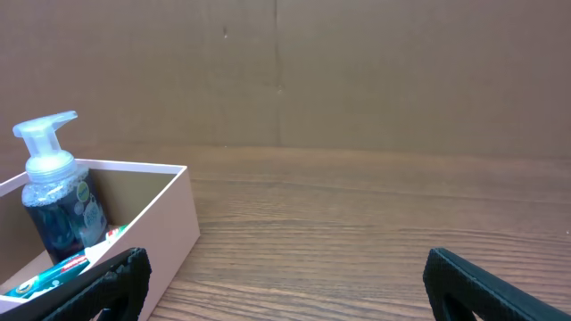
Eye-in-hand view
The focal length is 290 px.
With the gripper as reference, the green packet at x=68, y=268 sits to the left.
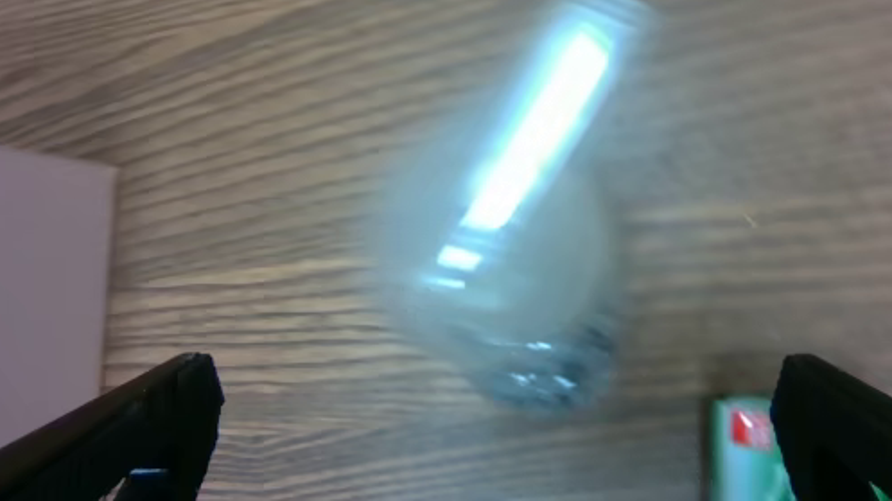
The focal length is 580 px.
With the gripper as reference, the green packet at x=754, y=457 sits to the right.
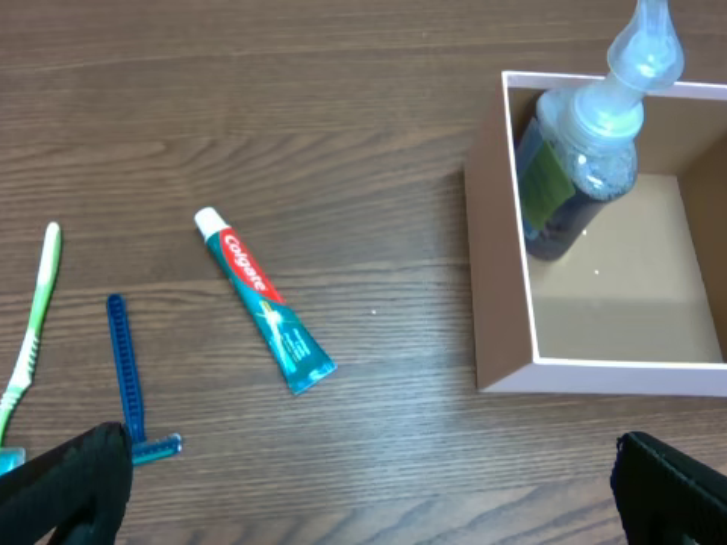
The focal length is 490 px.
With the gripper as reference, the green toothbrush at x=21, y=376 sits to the left.
